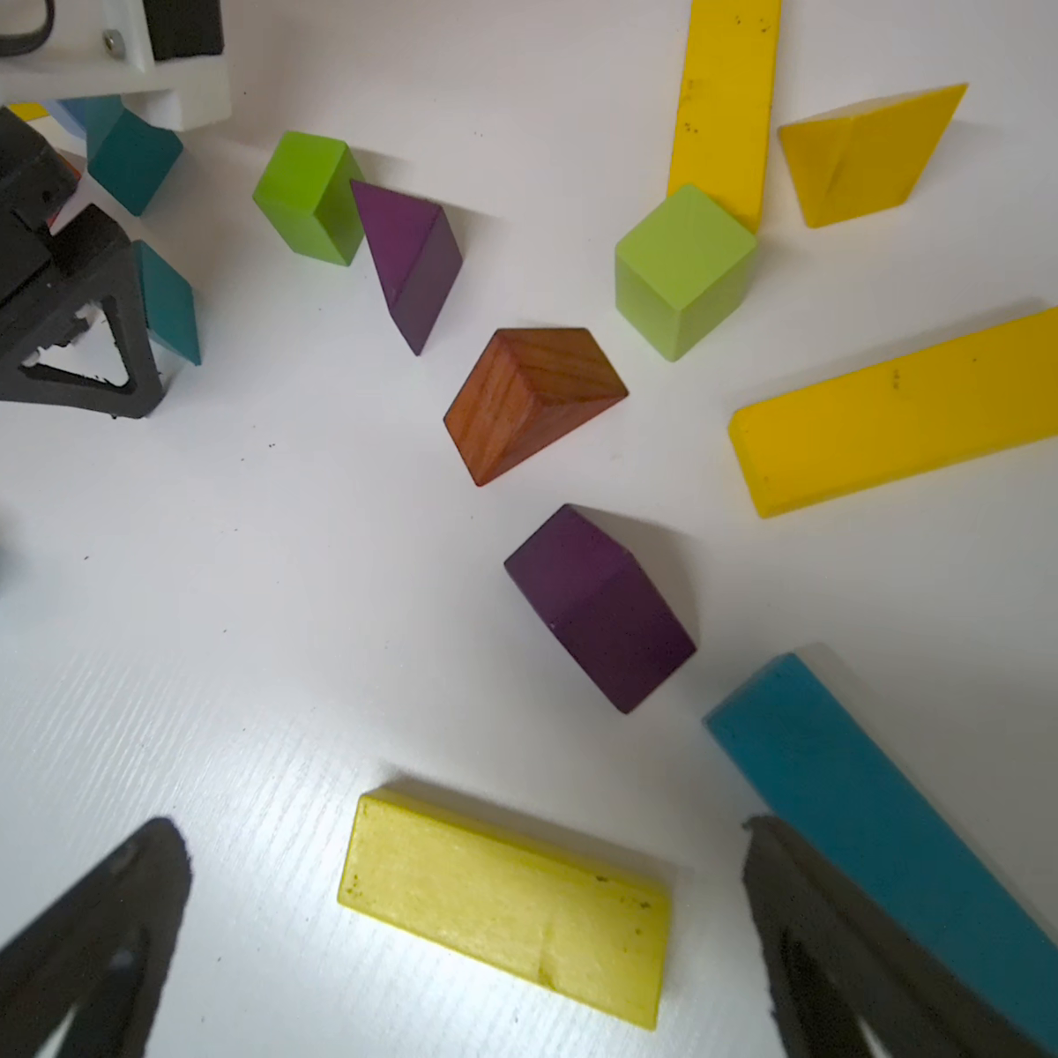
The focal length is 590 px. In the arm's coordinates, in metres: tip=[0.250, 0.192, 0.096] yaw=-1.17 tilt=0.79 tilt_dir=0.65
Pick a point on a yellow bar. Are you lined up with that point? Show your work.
Yellow bar: pixel (501, 908)
Where the gripper would land if lowered straight down: (529, 788)
Error right in the picture ≈ -0.007 m
Error up in the picture ≈ -0.026 m
Picture right, in the arm's axes = (cos(yaw), sin(yaw)) = (cos(-1.17), sin(-1.17)) = (0.390, -0.921)
Picture up, in the arm's axes = (-sin(yaw), cos(yaw)) = (0.921, 0.390)
Move = error right · picture right + error up · picture up = -0.007 · (0.390, -0.921) + (-0.026) · (0.921, 0.390) = (-0.027, -0.004) m
New position = tip + move = (0.250, 0.192) + (-0.027, -0.004) = (0.223, 0.188) m
Length of the move = √((-0.027)² + (-0.004)²) = 0.027 m
Lined up (within 0.02 m)? 0.027 ≥ 0.02, so no
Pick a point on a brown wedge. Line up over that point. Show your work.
Brown wedge: pixel (527, 399)
Where the gripper would land if lowered straight down: (529, 788)
Error right in the picture ≈ 0.006 m
Error up in the picture ≈ 0.105 m
Picture right, in the arm's axes = (cos(yaw), sin(yaw)) = (cos(-1.17), sin(-1.17)) = (0.390, -0.921)
Picture up, in the arm's axes = (-sin(yaw), cos(yaw)) = (0.921, 0.390)
Move = error right · picture right + error up · picture up = 0.006 · (0.390, -0.921) + 0.105 · (0.921, 0.390) = (0.099, 0.035) m
New position = tip + move = (0.250, 0.192) + (0.099, 0.035) = (0.349, 0.227) m
Length of the move = √(0.099² + 0.035²) = 0.105 m
Lined up to begin with (within 0.02 m)? 0.105 ≥ 0.02, so no
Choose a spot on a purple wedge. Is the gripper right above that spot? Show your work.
Purple wedge: pixel (599, 605)
Where the gripper would land if lowered straight down: (529, 788)
Error right in the picture ≈ 0.023 m
Error up in the picture ≈ 0.048 m
Picture right, in the arm's axes = (cos(yaw), sin(yaw)) = (cos(-1.17), sin(-1.17)) = (0.390, -0.921)
Picture up, in the arm's axes = (-sin(yaw), cos(yaw)) = (0.921, 0.390)
Move = error right · picture right + error up · picture up = 0.023 · (0.390, -0.921) + 0.048 · (0.921, 0.390) = (0.053, -0.002) m
New position = tip + move = (0.250, 0.192) + (0.053, -0.002) = (0.303, 0.190) m
Length of the move = √(0.053² + (-0.002)²) = 0.053 m
Lined up (within 0.02 m)? 0.053 ≥ 0.02, so no
